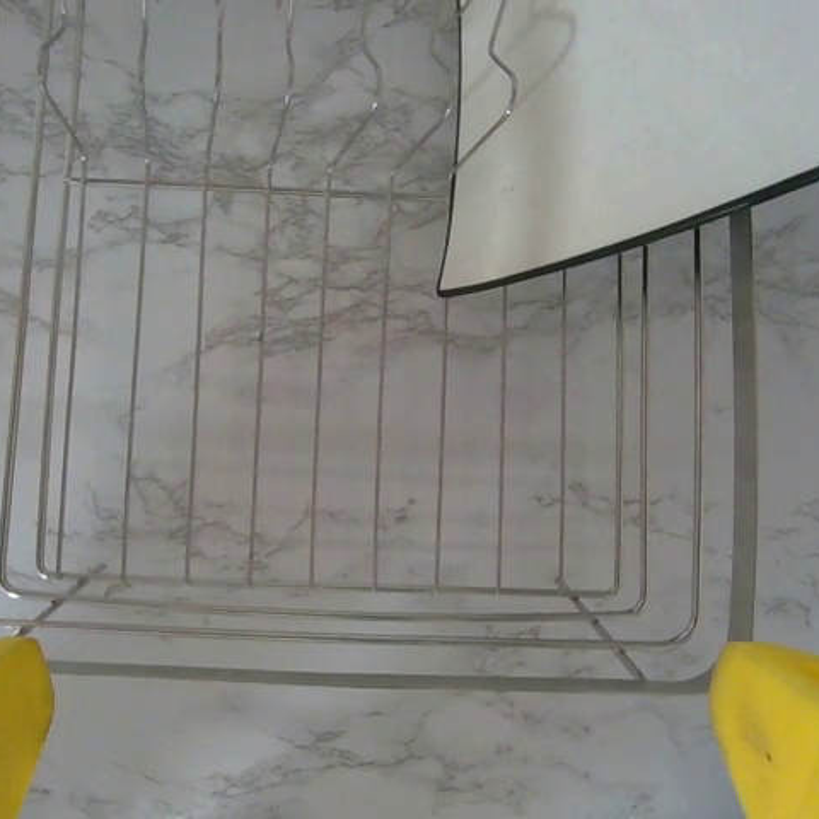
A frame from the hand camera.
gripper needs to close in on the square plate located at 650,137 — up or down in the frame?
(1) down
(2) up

(2)

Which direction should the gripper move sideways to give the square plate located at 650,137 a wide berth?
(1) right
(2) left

(2)

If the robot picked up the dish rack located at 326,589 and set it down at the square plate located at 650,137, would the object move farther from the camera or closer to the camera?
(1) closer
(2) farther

(1)

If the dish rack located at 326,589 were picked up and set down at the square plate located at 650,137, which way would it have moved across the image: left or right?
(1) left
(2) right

(2)

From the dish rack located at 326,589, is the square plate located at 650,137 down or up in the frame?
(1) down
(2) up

(2)

